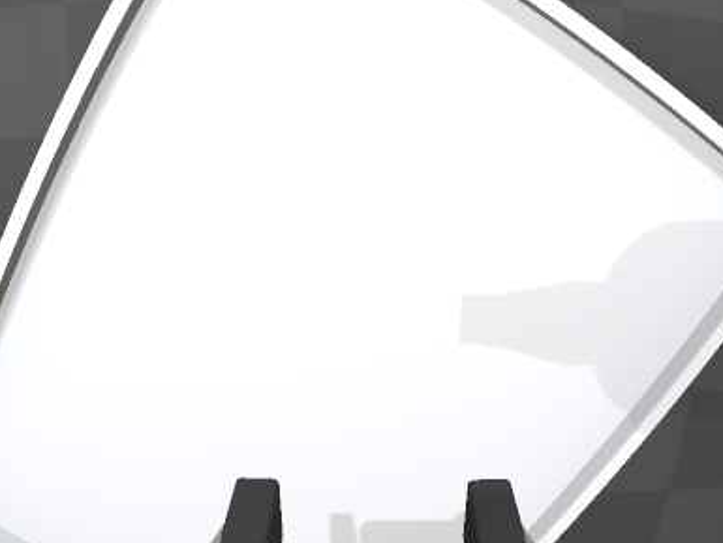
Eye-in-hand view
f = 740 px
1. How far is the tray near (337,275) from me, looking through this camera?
about 199 millimeters
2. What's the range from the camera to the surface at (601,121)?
about 184 millimeters
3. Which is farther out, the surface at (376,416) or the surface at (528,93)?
the surface at (376,416)
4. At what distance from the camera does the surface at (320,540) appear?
about 227 millimeters
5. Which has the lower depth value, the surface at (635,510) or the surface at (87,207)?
the surface at (87,207)
